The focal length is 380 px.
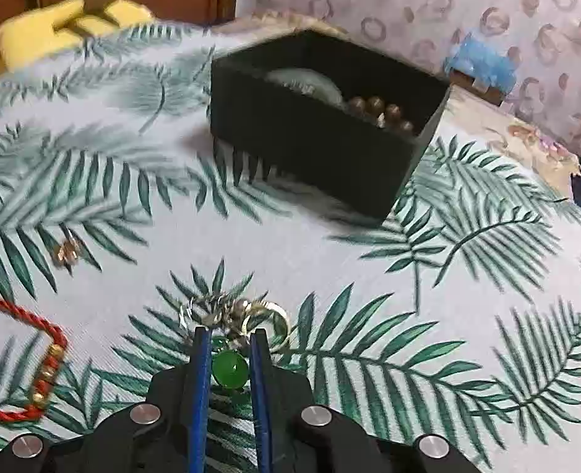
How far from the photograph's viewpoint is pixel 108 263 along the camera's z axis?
0.162 m

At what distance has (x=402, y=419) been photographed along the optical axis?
0.137 meters

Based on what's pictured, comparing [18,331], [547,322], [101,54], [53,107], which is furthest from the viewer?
[101,54]

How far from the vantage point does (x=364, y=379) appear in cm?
14.7

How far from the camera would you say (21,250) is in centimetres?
15.6

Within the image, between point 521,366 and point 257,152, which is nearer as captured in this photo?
point 521,366

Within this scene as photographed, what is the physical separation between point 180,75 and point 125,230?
19.3cm

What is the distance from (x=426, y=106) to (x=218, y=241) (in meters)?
0.192

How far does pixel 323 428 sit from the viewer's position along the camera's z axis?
75 mm

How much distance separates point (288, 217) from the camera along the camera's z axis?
0.668 ft

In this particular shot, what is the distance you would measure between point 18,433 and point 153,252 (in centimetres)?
10.3

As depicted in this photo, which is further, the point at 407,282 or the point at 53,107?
the point at 53,107

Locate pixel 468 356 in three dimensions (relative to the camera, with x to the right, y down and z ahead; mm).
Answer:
(87, 55, 162)

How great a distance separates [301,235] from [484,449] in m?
0.138

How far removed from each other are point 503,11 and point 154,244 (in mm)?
2103

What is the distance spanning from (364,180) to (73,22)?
2.248 ft

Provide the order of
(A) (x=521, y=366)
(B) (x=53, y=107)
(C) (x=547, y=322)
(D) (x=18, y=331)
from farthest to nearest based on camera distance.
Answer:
(B) (x=53, y=107) > (C) (x=547, y=322) > (A) (x=521, y=366) > (D) (x=18, y=331)

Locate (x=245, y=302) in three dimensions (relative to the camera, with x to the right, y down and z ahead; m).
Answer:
(-0.019, 0.028, 0.162)

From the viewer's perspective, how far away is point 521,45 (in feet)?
5.019

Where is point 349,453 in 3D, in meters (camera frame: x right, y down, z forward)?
(0.013, 0.043, 0.067)

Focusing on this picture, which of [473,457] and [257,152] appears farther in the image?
[257,152]

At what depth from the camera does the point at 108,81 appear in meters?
0.288

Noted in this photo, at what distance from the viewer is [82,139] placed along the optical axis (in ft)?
0.738
